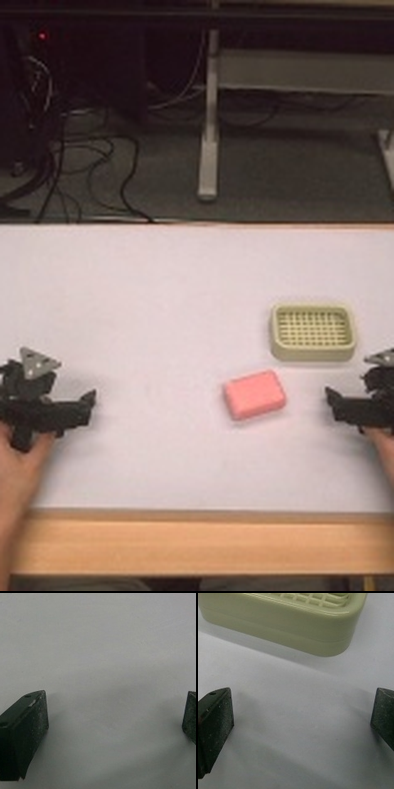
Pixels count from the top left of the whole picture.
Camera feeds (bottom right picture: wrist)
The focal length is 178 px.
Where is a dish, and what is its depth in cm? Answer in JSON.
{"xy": [286, 617], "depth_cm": 10.8}
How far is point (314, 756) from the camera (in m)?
0.09
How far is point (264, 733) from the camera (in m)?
0.10
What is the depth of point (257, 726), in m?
0.10
